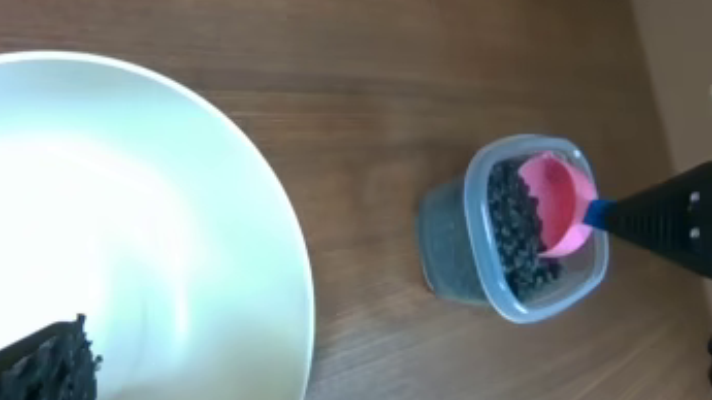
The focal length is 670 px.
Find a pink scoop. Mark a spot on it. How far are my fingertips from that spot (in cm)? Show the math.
Where the fingertips would meet: at (414, 364), depth ≈ 9.5 cm
Pink scoop: at (564, 188), depth ≈ 47.3 cm
Ahead = object depth - fingertip depth = 47.3 - 9.5 = 37.8 cm
Right of the fingertips ≈ 10.2 cm
Down from the fingertips ≈ 0.9 cm
Distance = sqrt(ahead^2 + right^2 + down^2) = sqrt(37.8^2 + 10.2^2 + 0.9^2) = 39.2 cm
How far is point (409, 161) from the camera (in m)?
0.482
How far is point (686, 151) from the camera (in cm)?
84.4
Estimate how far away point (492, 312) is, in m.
0.511
